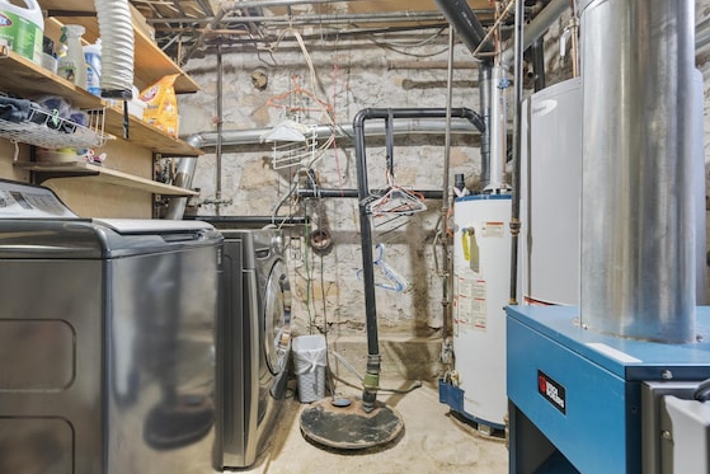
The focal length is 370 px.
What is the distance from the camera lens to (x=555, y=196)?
4.40 ft

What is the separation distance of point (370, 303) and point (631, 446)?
186 cm

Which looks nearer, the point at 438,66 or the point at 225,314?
the point at 225,314

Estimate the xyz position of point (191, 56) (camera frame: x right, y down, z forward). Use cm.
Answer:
(-127, -140, 278)

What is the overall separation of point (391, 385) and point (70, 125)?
231cm

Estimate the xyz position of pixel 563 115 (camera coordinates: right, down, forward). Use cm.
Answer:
(73, -43, 130)

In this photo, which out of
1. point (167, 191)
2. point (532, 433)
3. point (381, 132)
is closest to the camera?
point (532, 433)

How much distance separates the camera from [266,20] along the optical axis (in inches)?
92.0

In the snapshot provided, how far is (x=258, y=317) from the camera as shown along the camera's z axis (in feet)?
5.86

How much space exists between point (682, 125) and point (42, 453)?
145cm

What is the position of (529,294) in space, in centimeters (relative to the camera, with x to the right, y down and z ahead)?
(66, 22, 144)

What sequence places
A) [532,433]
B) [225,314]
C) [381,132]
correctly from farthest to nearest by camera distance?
[381,132] → [225,314] → [532,433]

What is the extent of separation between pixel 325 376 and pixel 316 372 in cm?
13

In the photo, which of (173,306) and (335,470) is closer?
(173,306)

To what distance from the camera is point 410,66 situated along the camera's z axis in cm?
276

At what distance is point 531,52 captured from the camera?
7.83 feet

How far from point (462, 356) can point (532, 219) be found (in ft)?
3.27

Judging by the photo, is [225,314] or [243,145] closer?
[225,314]

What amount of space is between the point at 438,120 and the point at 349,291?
140cm

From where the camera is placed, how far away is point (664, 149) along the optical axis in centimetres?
68

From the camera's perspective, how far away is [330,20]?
8.57ft

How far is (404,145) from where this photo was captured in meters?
2.77

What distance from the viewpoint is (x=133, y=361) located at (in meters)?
0.88
